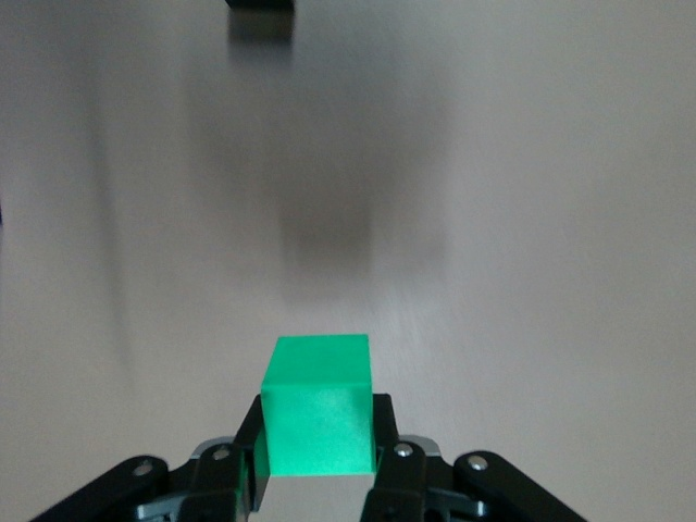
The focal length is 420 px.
1. Looking at this photo, what's the depth of the spot at pixel column 507, row 131, in cm? Digits only.
22.5
2. So how far away from us is the spot at pixel column 487, row 280 in this picture, in cm? Digits only.
23.9
3. How far is the spot at pixel column 47, row 41 from where the picture was taken, in cm? Digits only.
22.6
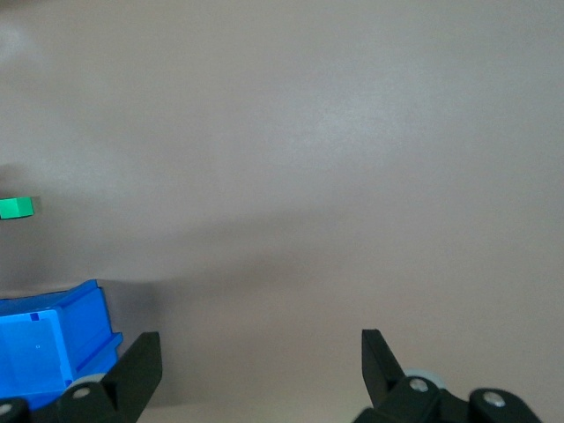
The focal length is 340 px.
4. Looking at this photo, what's the depth of the spot at pixel column 327, row 380, in cm? Digits only.
66.7
5. So how far away from us is the spot at pixel column 272, row 291 in this picture, in cm? Digits only.
64.8
6. How far is the spot at pixel column 325, row 221 from where the picture was taken, in cm? Digits only.
62.3
